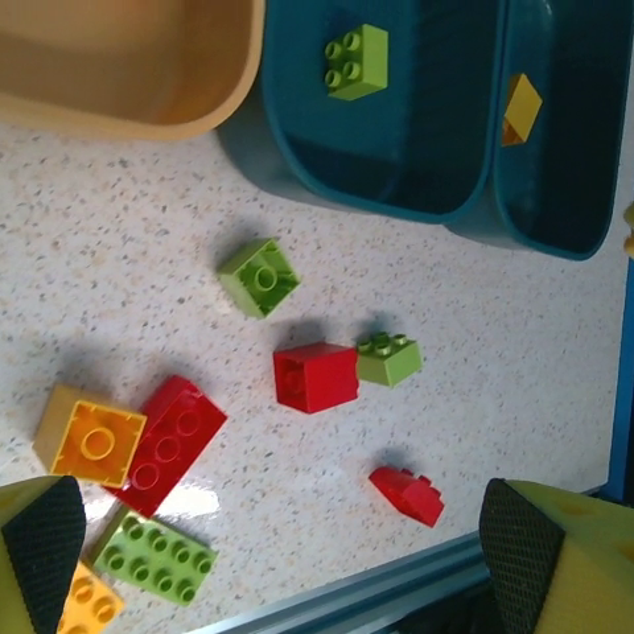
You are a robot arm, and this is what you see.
If a printer prints this photo starting from its bottom edge, which of the lime green studded plastic brick at (x=358, y=56) or the yellow lego at (x=87, y=436) gets printed first? the yellow lego
Answer false or true: the lime green studded plastic brick at (x=358, y=56) is to the left of the yellow lego at (x=87, y=436). false
If a person looks straight into the lens, is the lime green studded plastic brick at (x=358, y=56) on their right side relative to the yellow lego at (x=87, y=436)? no
